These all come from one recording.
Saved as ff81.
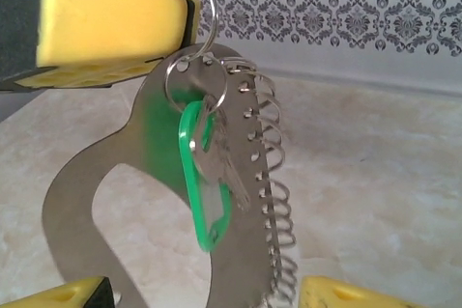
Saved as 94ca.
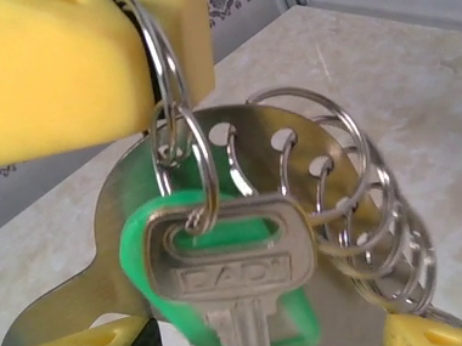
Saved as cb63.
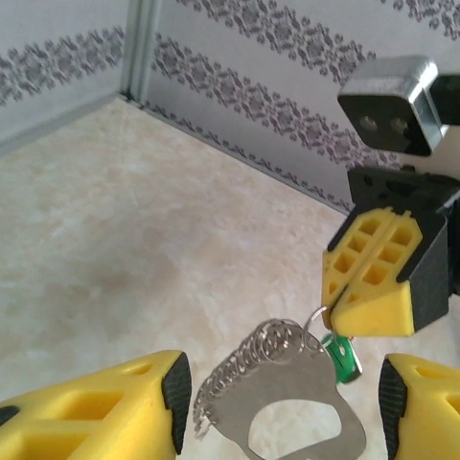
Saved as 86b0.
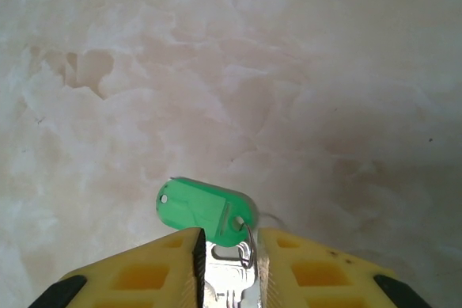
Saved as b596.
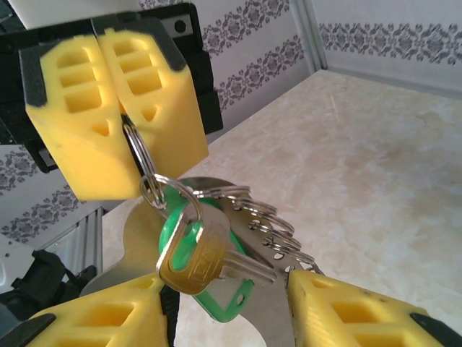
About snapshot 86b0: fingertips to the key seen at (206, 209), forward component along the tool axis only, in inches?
1.6 inches.
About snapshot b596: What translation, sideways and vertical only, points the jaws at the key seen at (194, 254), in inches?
You'd go 0.4 inches left and 0.7 inches up.
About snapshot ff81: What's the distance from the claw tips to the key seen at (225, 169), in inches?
1.4 inches from the fingertips.
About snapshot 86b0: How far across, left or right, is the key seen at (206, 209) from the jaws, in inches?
0.4 inches left to line up with the key seen at (206, 209).
